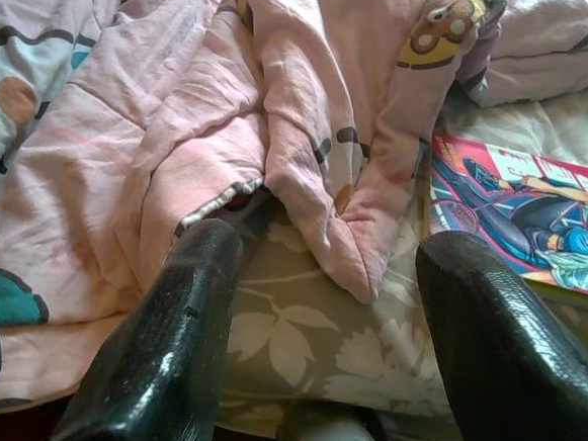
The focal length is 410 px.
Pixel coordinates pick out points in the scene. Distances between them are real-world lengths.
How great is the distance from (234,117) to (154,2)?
20.2cm

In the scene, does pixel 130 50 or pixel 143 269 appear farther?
pixel 130 50

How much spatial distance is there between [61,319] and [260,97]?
206 mm

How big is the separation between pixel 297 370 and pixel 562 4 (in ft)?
1.46

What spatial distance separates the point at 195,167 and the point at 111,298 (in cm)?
9.7

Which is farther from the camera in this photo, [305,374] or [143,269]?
[305,374]

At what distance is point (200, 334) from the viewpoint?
0.208ft

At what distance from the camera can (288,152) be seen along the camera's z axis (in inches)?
11.04

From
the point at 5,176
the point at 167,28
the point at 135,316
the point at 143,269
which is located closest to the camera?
the point at 135,316

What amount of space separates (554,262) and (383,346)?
147 millimetres

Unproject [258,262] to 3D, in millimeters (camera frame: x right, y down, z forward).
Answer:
(-26, 31, 301)

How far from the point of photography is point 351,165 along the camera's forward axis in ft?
1.03

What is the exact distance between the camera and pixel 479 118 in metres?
0.42

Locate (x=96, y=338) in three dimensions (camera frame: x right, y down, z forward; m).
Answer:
(-0.117, 0.070, 0.242)

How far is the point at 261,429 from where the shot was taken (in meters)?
0.40

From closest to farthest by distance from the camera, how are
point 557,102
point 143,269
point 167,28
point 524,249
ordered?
point 143,269, point 524,249, point 167,28, point 557,102

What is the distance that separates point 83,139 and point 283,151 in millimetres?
145

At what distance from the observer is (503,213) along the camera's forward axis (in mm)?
332

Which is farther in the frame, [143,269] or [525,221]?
[525,221]

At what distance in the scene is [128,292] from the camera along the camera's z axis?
250 mm

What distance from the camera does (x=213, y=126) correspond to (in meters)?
0.28

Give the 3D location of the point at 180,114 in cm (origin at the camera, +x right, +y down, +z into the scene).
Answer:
(-7.8, -7.3, 28.4)

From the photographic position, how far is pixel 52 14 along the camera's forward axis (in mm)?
343
